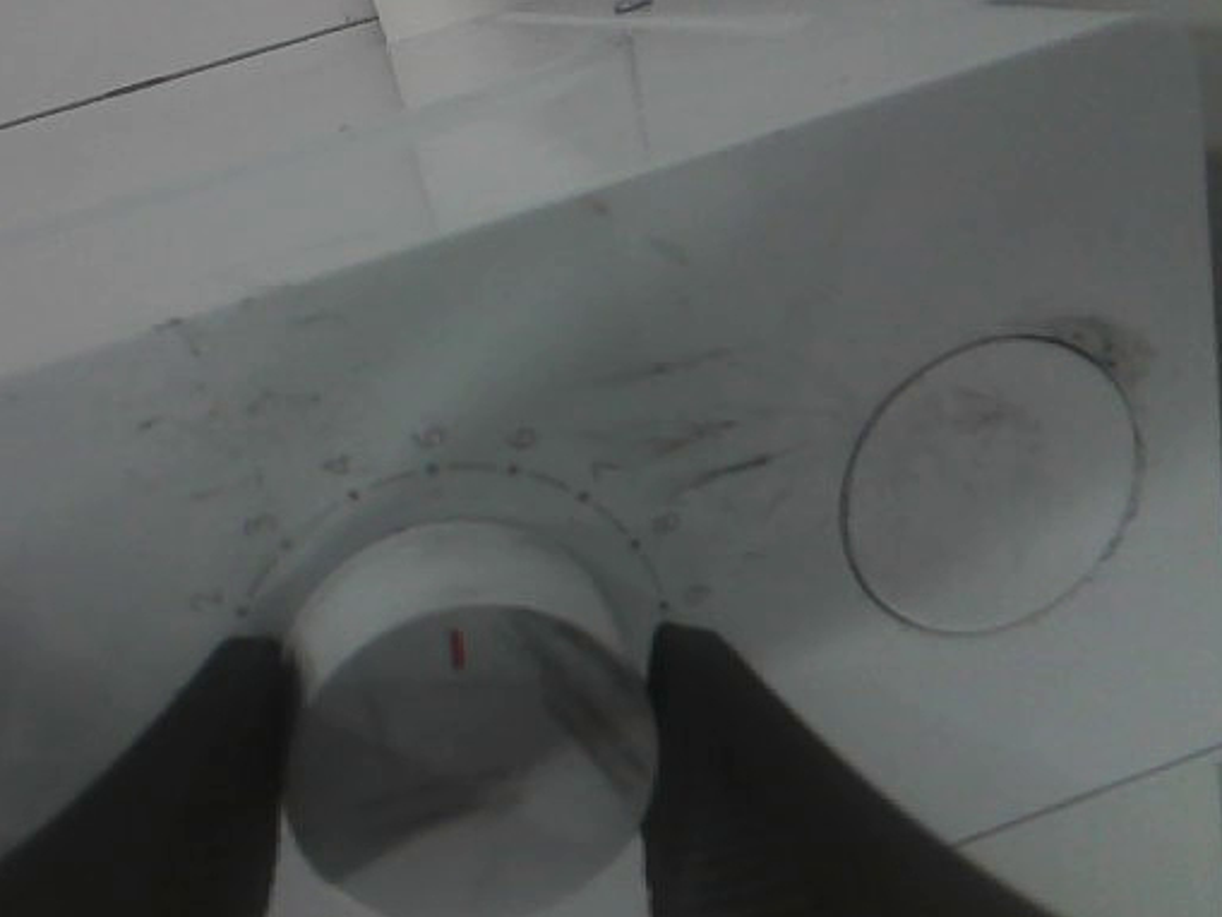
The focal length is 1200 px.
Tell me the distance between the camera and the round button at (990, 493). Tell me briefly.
Depth: 134 millimeters.

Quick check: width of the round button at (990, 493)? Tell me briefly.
Probably around 34 millimeters.

